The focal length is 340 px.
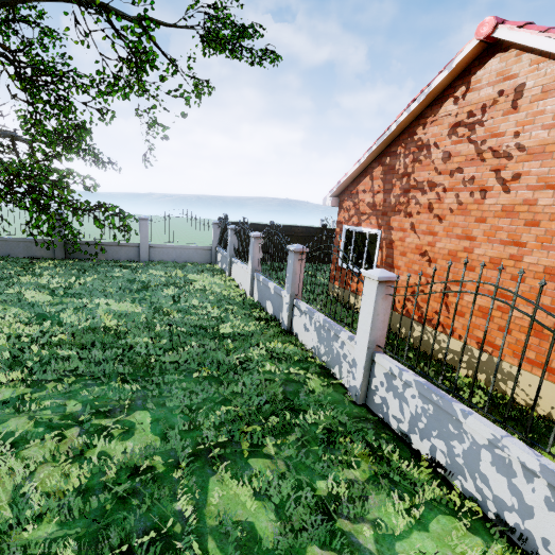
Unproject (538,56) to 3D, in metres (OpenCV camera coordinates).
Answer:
(4.50, -3.81, 6.25)

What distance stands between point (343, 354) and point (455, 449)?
262 centimetres

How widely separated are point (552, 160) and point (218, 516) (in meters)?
7.34

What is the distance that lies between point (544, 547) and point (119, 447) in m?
4.82

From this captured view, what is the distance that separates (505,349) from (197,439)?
5.87m

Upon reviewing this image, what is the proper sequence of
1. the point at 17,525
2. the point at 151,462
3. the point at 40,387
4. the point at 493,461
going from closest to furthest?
the point at 17,525 < the point at 493,461 < the point at 151,462 < the point at 40,387

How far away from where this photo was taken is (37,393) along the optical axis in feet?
17.5

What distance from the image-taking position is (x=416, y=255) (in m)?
8.75

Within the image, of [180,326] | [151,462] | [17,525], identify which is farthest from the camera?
[180,326]

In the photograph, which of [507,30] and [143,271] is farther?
[143,271]

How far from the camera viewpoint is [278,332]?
871cm

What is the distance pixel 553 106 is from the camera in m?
6.02

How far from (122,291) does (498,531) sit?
439 inches

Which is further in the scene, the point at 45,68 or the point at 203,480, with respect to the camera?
the point at 45,68

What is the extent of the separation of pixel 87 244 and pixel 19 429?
13.3m

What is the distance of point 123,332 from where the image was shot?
767 centimetres

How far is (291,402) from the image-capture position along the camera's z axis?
5.73 meters

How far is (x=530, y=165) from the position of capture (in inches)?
249

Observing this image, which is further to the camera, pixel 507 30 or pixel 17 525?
pixel 507 30

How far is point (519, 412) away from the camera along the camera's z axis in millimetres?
6059

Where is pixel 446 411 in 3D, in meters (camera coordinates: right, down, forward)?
(2.18, 1.75, 4.47)

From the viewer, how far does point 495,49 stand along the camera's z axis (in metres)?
6.99

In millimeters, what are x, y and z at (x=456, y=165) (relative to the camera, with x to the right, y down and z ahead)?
(3897, -2437, 7722)
